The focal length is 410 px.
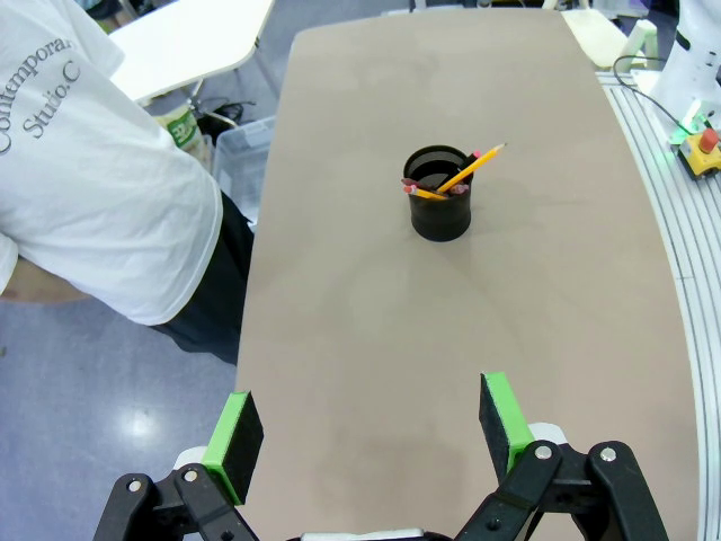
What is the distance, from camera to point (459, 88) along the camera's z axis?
639mm

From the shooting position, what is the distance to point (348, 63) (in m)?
0.721

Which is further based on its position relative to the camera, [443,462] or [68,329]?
[68,329]

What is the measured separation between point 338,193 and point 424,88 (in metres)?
0.255

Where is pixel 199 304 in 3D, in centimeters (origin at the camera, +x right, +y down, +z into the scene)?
(-30.5, 4.8, 73.3)

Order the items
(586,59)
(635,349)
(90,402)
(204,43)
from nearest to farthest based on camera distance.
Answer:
(635,349) → (586,59) → (204,43) → (90,402)

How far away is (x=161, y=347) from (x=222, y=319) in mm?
1071

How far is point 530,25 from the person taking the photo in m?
0.679

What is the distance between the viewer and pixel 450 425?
1.453 ft

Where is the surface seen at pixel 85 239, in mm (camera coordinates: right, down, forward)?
(-395, -57, 490)

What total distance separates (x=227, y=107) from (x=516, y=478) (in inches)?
98.67

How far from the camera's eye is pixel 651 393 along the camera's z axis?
39.7 centimetres

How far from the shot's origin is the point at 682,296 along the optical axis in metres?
0.546

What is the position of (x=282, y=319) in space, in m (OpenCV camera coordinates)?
(-0.106, 0.054, 0.539)

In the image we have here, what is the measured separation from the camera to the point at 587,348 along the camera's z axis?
1.443ft

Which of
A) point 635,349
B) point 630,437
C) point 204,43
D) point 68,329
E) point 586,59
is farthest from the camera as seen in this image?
point 68,329

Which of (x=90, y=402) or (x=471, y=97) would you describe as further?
(x=90, y=402)

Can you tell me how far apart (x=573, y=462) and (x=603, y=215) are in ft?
1.687

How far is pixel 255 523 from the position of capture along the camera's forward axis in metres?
0.439

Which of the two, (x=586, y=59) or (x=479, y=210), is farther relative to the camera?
(x=586, y=59)

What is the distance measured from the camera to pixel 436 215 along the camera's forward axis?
1.585ft

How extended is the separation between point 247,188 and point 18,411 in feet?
6.352

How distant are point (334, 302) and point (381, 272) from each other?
0.242ft
